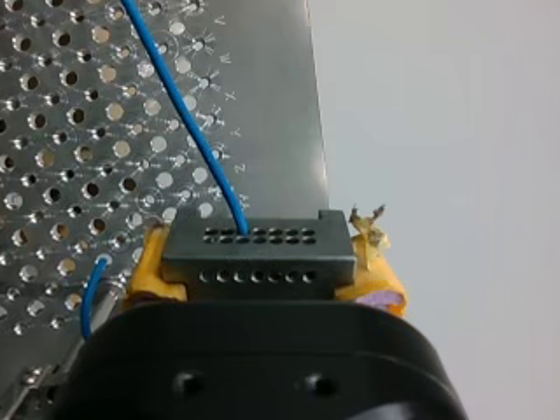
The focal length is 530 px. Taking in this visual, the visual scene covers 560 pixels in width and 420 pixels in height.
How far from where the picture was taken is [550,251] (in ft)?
1.160

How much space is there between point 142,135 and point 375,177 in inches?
5.65

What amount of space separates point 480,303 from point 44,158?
0.284 m

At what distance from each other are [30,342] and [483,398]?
0.299m

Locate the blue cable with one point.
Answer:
[181,100]

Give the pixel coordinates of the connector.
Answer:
(256, 235)

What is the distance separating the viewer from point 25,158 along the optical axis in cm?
28.6

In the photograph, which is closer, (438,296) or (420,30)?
(420,30)

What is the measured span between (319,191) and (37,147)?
0.161 meters

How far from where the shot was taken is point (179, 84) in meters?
0.297

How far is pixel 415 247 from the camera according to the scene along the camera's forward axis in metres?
0.341

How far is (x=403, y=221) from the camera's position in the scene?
13.28 inches

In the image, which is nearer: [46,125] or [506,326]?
[46,125]

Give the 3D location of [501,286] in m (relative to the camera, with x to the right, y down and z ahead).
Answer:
(0.145, 0.050, 0.351)

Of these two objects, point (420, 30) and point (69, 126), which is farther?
point (420, 30)

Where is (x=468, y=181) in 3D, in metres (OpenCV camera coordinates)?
(0.119, -0.018, 0.339)

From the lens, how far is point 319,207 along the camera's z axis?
31.9 cm

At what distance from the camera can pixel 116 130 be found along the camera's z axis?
293 millimetres

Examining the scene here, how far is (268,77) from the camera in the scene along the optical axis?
30.5cm
